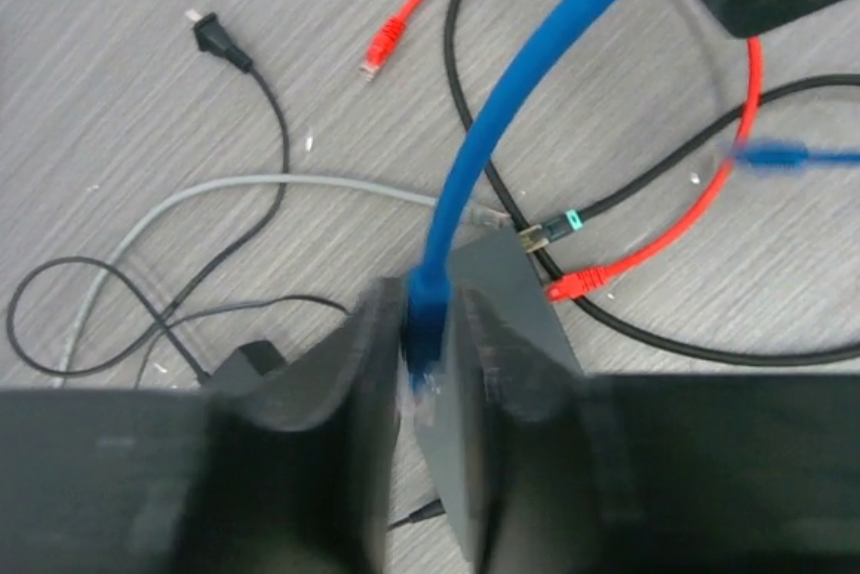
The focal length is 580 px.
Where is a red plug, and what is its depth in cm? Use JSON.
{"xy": [384, 43], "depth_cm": 36.7}
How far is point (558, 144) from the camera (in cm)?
34.5
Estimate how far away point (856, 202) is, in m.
0.303
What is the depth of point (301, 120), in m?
0.390
